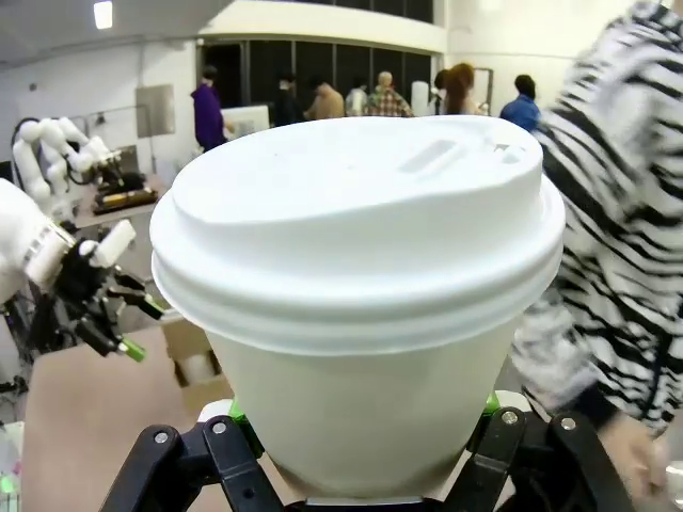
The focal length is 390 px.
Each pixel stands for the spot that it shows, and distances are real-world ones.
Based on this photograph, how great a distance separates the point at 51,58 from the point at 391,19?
5927mm

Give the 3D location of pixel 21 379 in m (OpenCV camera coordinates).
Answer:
(-1.826, 0.645, 1.596)

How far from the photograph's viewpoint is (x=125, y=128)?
518.4cm

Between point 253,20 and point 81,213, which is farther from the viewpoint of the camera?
point 253,20

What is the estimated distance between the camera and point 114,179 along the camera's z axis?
2039 millimetres

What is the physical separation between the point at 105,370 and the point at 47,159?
7.458 feet

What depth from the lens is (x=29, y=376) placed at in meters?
1.644

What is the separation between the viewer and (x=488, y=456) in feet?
0.270

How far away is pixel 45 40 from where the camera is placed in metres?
3.552

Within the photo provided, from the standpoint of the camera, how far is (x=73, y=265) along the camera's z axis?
41.6 centimetres

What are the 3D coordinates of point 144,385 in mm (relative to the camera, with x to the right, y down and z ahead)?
(-411, 249, 711)

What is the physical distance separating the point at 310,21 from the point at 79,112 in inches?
159.52

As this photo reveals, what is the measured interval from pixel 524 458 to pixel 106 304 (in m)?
0.523

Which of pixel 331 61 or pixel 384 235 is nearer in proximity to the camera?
pixel 384 235

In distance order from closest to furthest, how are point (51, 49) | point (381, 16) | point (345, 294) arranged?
point (345, 294)
point (51, 49)
point (381, 16)

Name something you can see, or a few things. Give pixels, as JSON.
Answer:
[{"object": "white lid", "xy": [358, 213]}, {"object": "tall white cup", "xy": [358, 373]}]

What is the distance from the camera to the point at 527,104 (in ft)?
9.625

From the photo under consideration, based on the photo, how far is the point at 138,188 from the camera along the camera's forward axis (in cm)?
212.2
